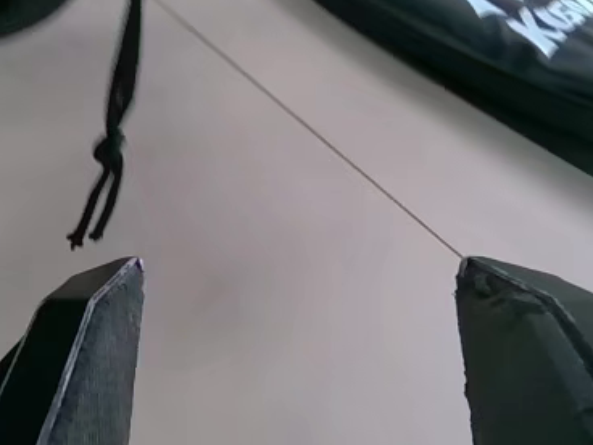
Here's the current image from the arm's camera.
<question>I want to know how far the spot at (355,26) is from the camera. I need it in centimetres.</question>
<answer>36.5 cm</answer>
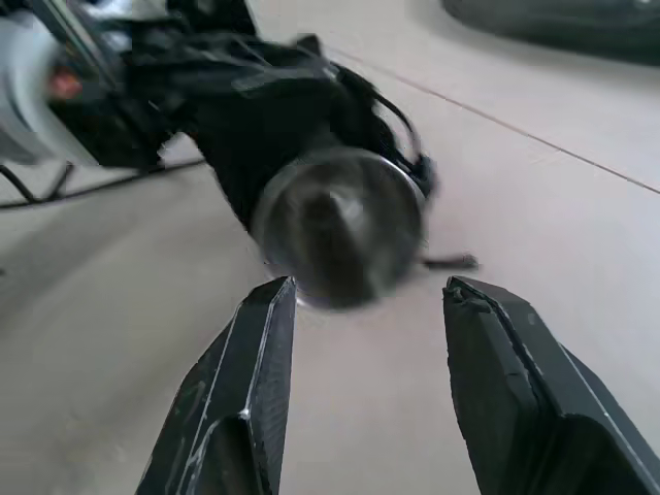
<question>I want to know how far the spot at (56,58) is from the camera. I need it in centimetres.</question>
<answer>14.4 cm</answer>
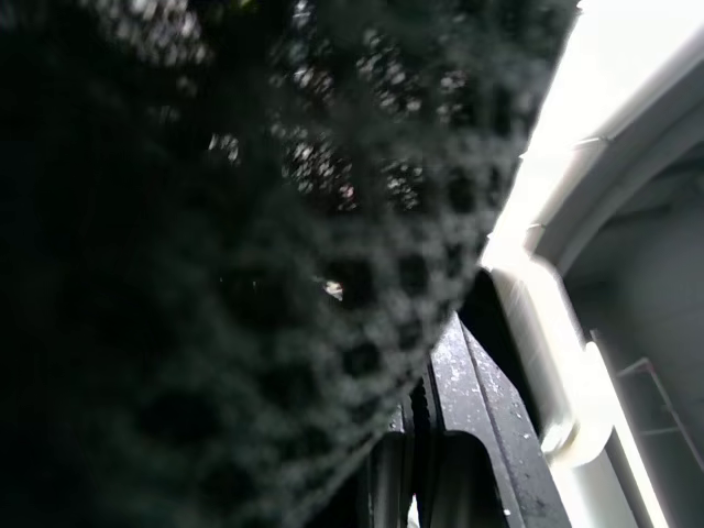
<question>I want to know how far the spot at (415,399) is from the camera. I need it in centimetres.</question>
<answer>7.0 cm</answer>
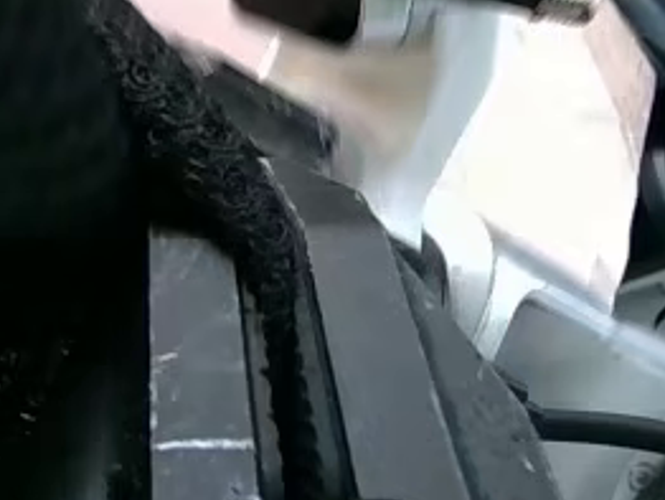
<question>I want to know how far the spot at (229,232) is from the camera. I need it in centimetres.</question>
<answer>7.0 cm</answer>
